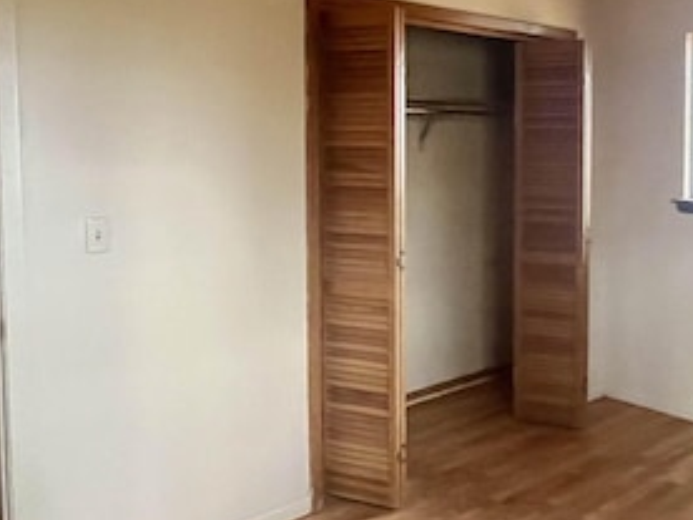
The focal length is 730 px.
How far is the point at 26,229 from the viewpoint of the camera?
252 centimetres

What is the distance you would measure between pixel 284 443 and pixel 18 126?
58.4 inches

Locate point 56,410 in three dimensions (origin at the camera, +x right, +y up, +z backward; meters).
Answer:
(-0.86, -0.45, -2.65)

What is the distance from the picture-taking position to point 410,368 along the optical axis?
4290mm

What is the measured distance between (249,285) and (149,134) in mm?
659

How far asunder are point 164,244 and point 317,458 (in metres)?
1.09

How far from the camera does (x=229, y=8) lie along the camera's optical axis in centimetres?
274

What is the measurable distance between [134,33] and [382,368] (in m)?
1.51

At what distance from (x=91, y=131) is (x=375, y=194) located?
3.23ft

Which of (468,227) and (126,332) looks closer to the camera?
(126,332)

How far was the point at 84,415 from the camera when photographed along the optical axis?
2.69 meters

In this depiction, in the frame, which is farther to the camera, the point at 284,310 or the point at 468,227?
the point at 468,227

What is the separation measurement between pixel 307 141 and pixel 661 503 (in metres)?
2.07

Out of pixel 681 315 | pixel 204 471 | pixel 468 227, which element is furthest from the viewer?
pixel 468 227

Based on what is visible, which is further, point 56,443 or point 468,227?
point 468,227

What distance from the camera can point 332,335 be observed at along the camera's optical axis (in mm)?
3138

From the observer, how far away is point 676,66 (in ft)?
11.6

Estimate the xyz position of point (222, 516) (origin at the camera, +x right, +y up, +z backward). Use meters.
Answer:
(-0.41, -0.92, -2.99)

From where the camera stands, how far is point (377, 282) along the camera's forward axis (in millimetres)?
2982

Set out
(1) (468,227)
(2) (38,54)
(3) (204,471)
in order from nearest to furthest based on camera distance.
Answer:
(2) (38,54) < (3) (204,471) < (1) (468,227)

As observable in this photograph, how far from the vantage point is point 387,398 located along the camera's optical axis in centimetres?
304

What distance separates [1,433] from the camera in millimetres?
2656

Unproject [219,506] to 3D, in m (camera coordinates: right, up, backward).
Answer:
(-0.42, -0.89, -2.99)
